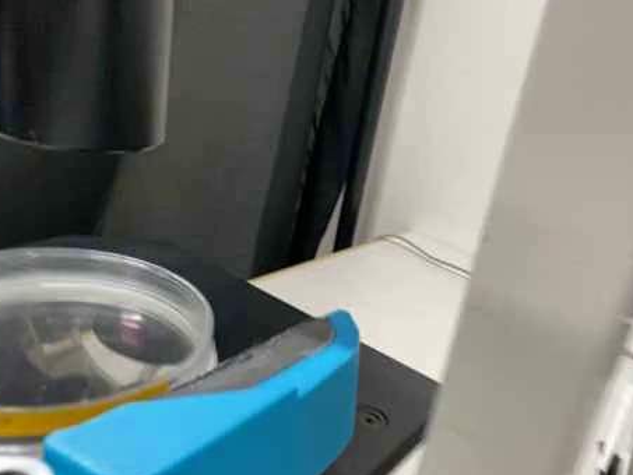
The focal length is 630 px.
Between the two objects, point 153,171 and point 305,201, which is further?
point 305,201

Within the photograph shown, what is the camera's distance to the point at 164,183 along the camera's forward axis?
729mm

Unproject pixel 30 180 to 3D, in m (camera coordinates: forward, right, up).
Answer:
(0.620, -0.270, 0.053)

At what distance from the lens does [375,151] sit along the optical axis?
876 millimetres

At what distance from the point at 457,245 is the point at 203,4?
0.421 m

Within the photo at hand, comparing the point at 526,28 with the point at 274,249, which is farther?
the point at 274,249

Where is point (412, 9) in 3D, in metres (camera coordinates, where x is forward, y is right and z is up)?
(0.789, 0.120, 0.284)

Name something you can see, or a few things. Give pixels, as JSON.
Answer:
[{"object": "petri dish", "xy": [38, 356]}]

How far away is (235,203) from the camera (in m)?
0.820

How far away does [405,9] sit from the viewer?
0.795 meters

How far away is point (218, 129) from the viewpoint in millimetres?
755

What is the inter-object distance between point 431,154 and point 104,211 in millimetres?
405

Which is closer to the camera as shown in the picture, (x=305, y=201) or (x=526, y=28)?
(x=526, y=28)

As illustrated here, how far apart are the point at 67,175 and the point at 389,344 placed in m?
0.357

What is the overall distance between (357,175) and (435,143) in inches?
4.66

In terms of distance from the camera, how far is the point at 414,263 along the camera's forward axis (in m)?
0.760

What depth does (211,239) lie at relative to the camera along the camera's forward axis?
813 millimetres

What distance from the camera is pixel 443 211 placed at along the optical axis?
32.63 inches
